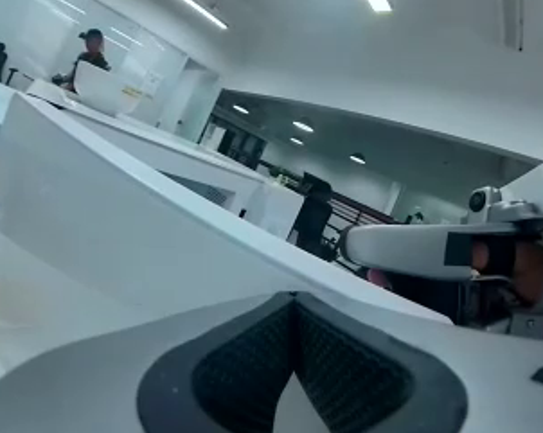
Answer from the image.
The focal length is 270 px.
Looking at this photo, is point column 380, row 76 or point column 220, row 376 farther from where the picture was taken?

point column 380, row 76

In this picture, how far from the camera is point column 168, row 126? Give it in feet.

17 feet

For this image, is point column 146, row 117 less than 7 feet away from the camera? Return a boolean.

false

Would point column 249, row 117 be farther from the viewpoint than point column 502, row 130? Return a boolean.

true

How far is point column 220, row 376 from point column 502, row 130? Give it in feet.

12 feet

Guess how far point column 482, row 171 is from the lens. Give it in feet.

12 feet

How far apart, point to point, are point column 380, row 76 and point column 482, row 171? Give it in feet.

7 feet

